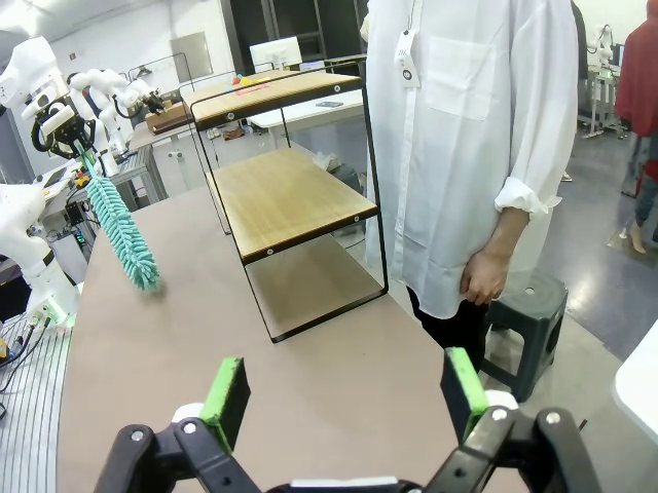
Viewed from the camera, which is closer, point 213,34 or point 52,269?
point 52,269

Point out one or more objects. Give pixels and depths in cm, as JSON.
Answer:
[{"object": "white coat", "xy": [464, 154], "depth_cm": 59.8}]

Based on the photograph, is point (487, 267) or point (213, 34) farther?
point (213, 34)

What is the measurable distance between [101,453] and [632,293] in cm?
207.6

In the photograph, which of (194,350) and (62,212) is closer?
(194,350)

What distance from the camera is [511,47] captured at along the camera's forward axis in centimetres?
47.3

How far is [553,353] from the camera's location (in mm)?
1197

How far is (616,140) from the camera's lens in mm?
2975

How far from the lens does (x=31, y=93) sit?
55.9 cm

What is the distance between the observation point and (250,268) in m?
0.732

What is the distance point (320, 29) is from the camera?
638.7 cm

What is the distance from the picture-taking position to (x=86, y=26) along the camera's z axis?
165.08 inches

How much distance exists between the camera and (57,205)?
202.2 cm

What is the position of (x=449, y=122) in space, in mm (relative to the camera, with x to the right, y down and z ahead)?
(206, -227, 584)

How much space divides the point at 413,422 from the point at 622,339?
1419mm

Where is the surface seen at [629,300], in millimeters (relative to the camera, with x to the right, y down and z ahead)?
(1448, 217, 1357)

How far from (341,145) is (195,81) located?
11.999 feet

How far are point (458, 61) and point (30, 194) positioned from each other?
3.588 ft
